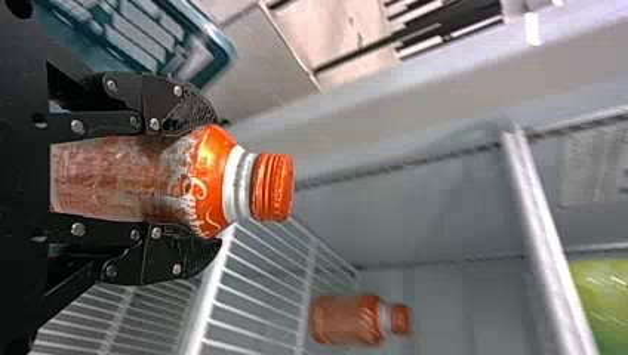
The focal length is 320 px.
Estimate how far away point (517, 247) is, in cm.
46.1
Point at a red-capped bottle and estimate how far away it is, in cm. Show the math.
Pixel: (354, 321)
Opposite edges: (310, 320), (411, 320)
Size in pixels = 411 - 310 = 101 px
True size ≈ 13.1 cm
Distance = focal length * true size / size in pixels = 320 * 13.1 / 101 = 41.5 cm
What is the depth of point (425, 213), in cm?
41.7
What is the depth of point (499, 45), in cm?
24.1
